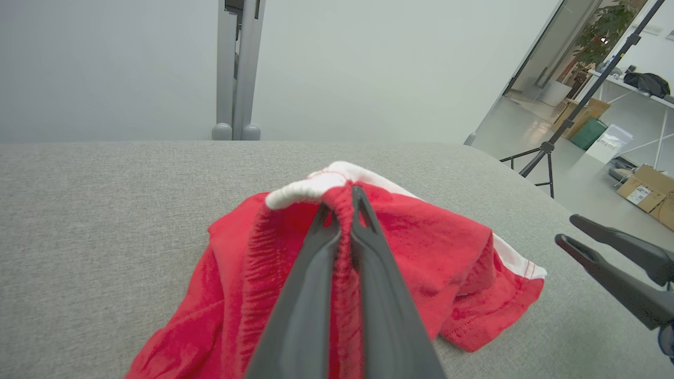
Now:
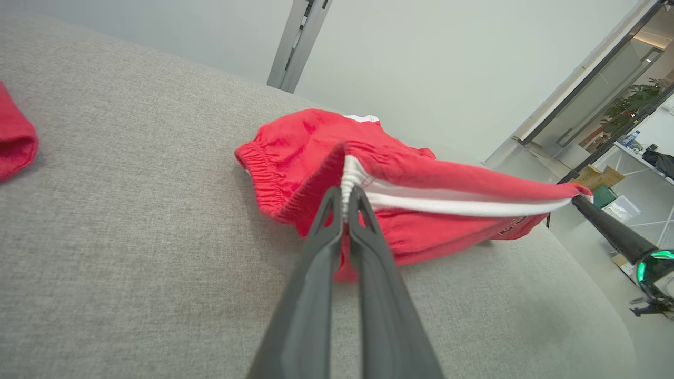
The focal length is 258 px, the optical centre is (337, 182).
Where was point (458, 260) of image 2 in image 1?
[500, 346]
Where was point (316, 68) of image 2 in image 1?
[268, 87]
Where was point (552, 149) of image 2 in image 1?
[532, 91]
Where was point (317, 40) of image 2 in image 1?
[260, 55]
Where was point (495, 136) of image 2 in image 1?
[480, 104]
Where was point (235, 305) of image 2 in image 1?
out of view
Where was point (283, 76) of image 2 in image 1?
[233, 105]
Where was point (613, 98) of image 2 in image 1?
[581, 27]
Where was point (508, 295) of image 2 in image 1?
[568, 364]
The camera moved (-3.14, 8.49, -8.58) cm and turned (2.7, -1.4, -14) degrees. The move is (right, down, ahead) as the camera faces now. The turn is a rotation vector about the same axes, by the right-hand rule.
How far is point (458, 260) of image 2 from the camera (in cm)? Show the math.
Same point in image 1: (500, 346)
Lens distortion: small
With the camera's turn undone = (500, 346) rotated by (-2.7, 1.4, 14) degrees = (466, 404)
Parallax in y = 404 - 260 = 144 px
Pixels from centre = 404 - 182 = 222 px
Depth = (focal length · move down - pixels from centre · move ahead) / parallax = (258 · 8.49 - 222 · (-8.58)) / 144 = (2190.42 - (-1904.76)) / 144 = 4095.18 / 144 = 28.4 cm
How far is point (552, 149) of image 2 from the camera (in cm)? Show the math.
Same point in image 1: (532, 91)
Lens distortion: small
With the camera's turn undone = (532, 91) rotated by (-2.7, 1.4, 14) degrees = (555, 153)
Parallax in y = 153 - 149 = 4 px, too small to triangulate
Estimated depth ≈ 389.4 cm
